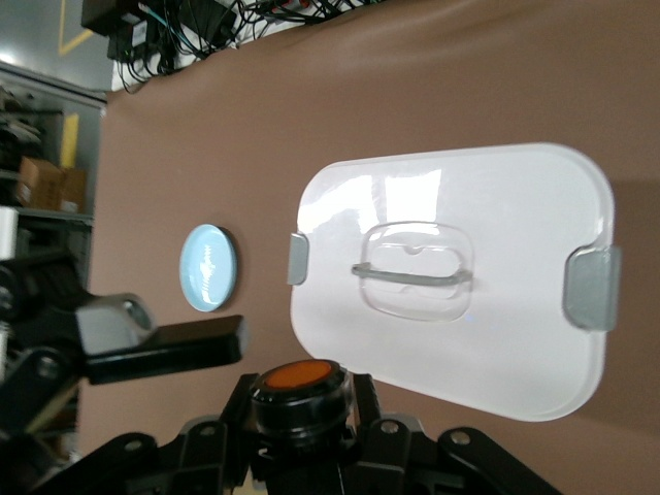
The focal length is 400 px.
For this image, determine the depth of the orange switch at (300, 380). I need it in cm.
13.0
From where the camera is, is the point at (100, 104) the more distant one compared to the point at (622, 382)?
yes
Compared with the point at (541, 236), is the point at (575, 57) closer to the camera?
no
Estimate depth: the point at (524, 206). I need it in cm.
33.9
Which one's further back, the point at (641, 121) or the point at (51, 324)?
point at (641, 121)
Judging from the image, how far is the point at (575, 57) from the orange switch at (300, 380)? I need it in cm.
51.0
